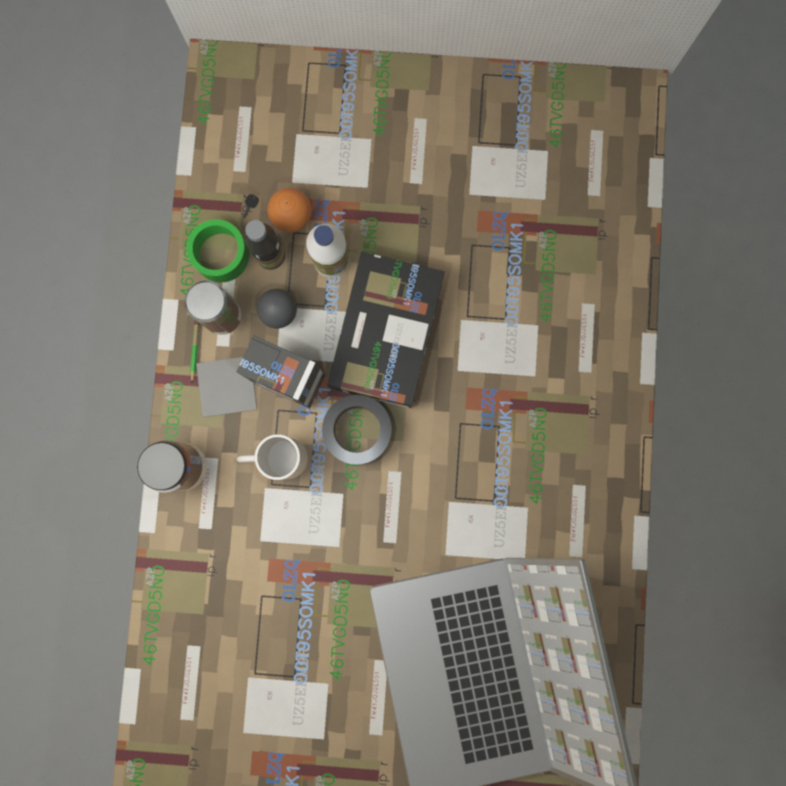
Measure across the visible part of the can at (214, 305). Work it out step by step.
Physical span ≈ 6.3 cm
Edge pixels: (198, 322), (227, 293)
Span in the image = √((227 − 198)² + (322 − 293)²) = 41 px
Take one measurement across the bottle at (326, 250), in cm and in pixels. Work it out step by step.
Physical span ≈ 5.8 cm
Edge pixels: (310, 256), (345, 244)
Span in the image = √((345 − 310)² + (256 − 244)²) = 37 px
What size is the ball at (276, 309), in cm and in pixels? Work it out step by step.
Physical span ≈ 6.4 cm
Edge pixels: (276, 288), (276, 328)
Span in the image = 328 − 288 = 40 px
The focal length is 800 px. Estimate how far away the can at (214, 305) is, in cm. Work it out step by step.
Distance = focal length × physical span ÷ span in the image = 800 × 6.3 ÷ 41 = 122.9 cm
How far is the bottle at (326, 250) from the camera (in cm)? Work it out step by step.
Distance = focal length × physical span ÷ span in the image = 800 × 5.8 ÷ 37 = 125.4 cm
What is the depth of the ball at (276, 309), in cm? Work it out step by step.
Distance = focal length × physical span ÷ span in the image = 800 × 6.4 ÷ 40 = 128.0 cm
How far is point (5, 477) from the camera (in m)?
2.227
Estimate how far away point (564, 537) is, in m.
1.325
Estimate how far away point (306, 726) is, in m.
1.298
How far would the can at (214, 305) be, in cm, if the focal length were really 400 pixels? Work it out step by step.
Distance = focal length × physical span ÷ span in the image = 400 × 6.3 ÷ 41 = 61.5 cm
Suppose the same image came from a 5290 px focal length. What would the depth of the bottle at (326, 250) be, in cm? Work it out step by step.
Distance = focal length × physical span ÷ span in the image = 5290 × 5.8 ÷ 37 = 829.2 cm
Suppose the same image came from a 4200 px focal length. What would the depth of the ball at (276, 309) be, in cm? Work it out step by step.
Distance = focal length × physical span ÷ span in the image = 4200 × 6.4 ÷ 40 = 672.0 cm
